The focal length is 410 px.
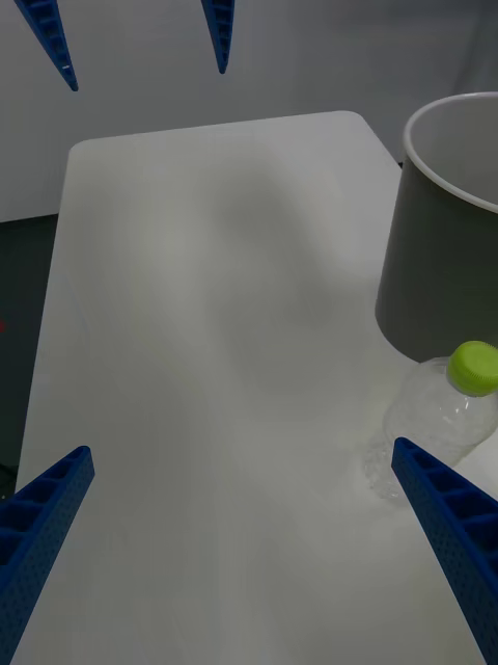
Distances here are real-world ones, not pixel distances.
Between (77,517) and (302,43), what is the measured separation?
1.718 m

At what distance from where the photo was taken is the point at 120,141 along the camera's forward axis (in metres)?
0.806

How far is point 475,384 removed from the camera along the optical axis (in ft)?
0.787

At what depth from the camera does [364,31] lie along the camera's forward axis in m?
1.512

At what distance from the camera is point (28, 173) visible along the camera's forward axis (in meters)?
1.664

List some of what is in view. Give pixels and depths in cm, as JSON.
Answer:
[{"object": "bottle", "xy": [442, 416], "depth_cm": 26.0}]

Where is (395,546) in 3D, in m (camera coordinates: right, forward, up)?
(0.137, 0.367, -0.191)

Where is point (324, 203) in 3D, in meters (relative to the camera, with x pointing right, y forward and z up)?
(0.132, 0.676, 0.220)

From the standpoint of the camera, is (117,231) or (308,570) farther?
(117,231)

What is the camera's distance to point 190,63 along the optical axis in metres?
1.463

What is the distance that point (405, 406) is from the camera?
284 millimetres

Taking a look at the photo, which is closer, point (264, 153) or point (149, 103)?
point (264, 153)

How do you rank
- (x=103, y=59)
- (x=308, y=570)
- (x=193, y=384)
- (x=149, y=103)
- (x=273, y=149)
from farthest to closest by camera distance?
1. (x=149, y=103)
2. (x=103, y=59)
3. (x=273, y=149)
4. (x=193, y=384)
5. (x=308, y=570)

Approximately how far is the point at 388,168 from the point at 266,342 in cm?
44.9

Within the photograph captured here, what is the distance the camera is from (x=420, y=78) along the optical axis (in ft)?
5.564

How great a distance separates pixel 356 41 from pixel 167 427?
5.609ft

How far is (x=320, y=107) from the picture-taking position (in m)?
1.704

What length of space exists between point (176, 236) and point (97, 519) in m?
0.411
